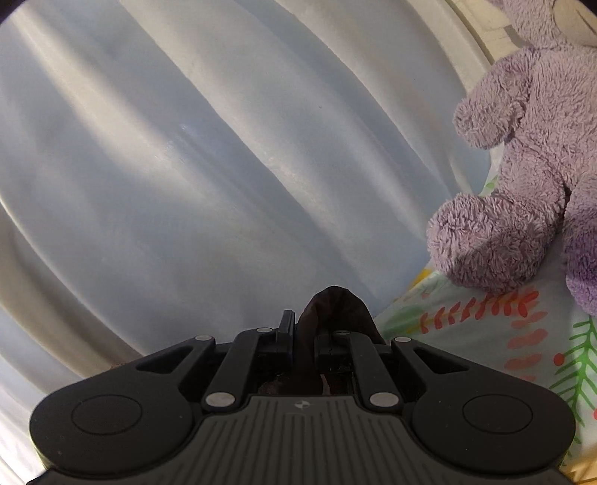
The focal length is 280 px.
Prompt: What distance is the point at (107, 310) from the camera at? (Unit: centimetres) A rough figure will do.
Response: 37

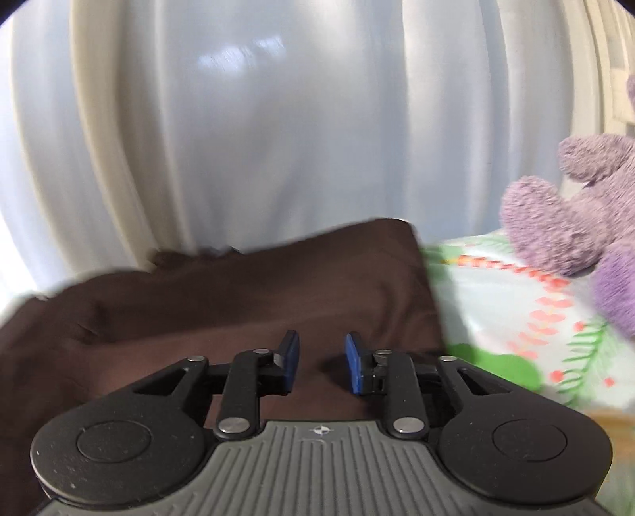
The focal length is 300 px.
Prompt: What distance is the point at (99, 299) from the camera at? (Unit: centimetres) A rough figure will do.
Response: 26

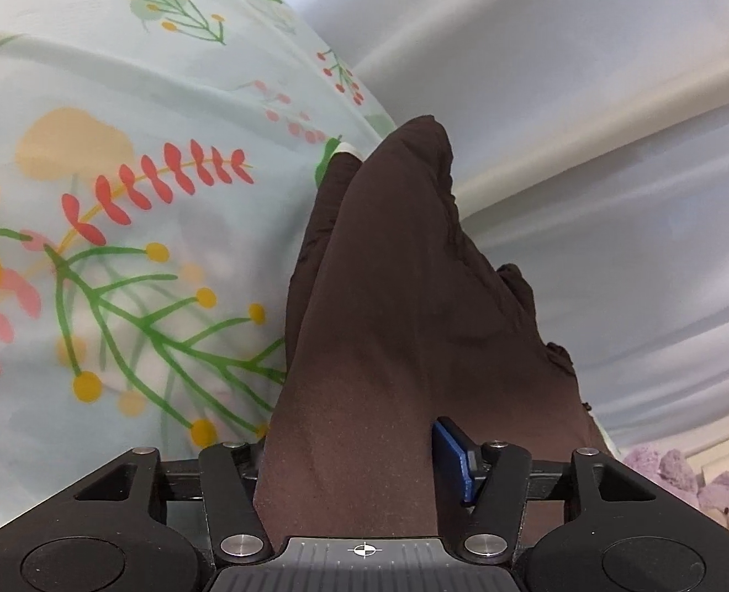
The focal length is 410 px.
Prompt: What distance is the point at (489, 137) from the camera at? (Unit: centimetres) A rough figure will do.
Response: 51

